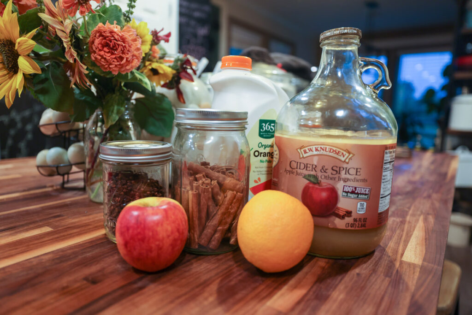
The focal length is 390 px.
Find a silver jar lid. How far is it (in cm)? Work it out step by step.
Location: (210, 116)
Edges: (175, 115), (246, 118)
Size in the image = sqrt((246 - 175)^2 + (118 - 115)^2) = 71 px
Physical size ≈ 8.2 cm
Depth = focal length * physical size / size in the image = 390 * 8.2 / 71 = 45.0 cm
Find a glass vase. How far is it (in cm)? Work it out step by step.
Location: (94, 145)
Edges: (87, 194), (126, 106)
Size in the image = sqrt((126 - 87)^2 + (194 - 106)^2) = 96 px
Physical size ≈ 15.6 cm
Depth = focal length * physical size / size in the image = 390 * 15.6 / 96 = 63.4 cm
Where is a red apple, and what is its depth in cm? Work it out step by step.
Location: (152, 233)
Edges: (131, 264), (173, 199)
Size in the image = sqrt((173 - 131)^2 + (264 - 199)^2) = 77 px
Physical size ≈ 8.1 cm
Depth = focal length * physical size / size in the image = 390 * 8.1 / 77 = 41.0 cm
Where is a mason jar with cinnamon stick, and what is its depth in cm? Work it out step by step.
Location: (211, 175)
Edges: (210, 110), (211, 253)
Size in the image = sqrt((211 - 210)^2 + (253 - 110)^2) = 143 px
Physical size ≈ 17.1 cm
Depth = focal length * physical size / size in the image = 390 * 17.1 / 143 = 46.6 cm
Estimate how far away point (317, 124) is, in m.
0.466
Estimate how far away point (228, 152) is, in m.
0.486
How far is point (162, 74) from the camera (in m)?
0.646
